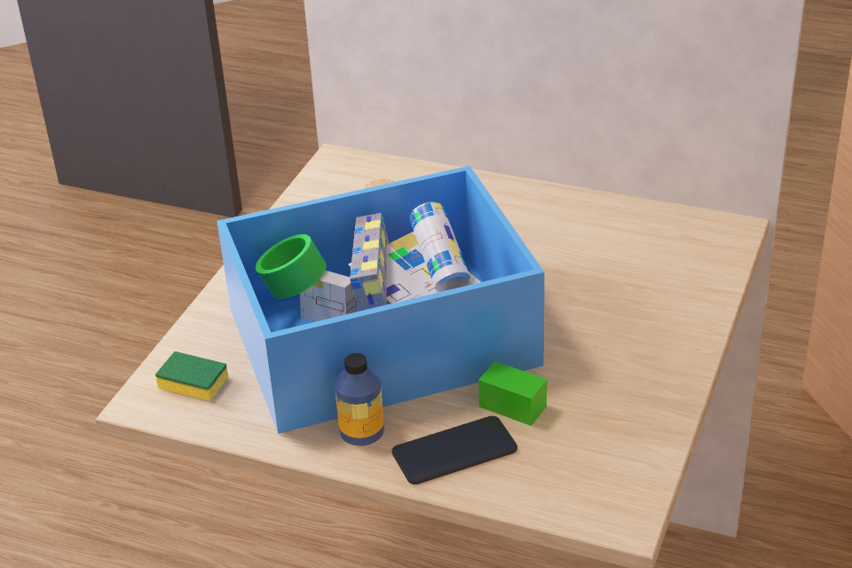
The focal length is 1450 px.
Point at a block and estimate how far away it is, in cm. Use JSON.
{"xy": [512, 393], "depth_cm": 199.6}
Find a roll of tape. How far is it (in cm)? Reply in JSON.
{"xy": [291, 266], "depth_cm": 210.0}
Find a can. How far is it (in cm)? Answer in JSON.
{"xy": [439, 247], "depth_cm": 206.6}
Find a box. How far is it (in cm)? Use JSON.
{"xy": [328, 298], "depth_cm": 213.7}
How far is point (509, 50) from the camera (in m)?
2.384
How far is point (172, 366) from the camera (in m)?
2.106
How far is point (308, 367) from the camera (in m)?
1.971
